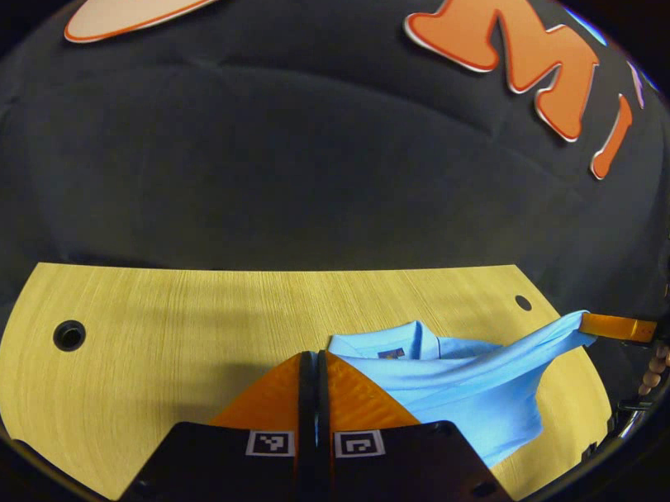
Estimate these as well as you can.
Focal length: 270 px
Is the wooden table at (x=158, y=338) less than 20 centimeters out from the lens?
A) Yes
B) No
B)
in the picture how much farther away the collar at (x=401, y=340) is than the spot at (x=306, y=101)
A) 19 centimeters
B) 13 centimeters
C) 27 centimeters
B)
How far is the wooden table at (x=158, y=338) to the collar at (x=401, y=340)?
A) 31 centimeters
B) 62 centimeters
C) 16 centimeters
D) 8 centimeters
A)
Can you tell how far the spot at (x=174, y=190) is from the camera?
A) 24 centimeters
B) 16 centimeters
A)
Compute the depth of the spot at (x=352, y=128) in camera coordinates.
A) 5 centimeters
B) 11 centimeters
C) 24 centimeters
C)
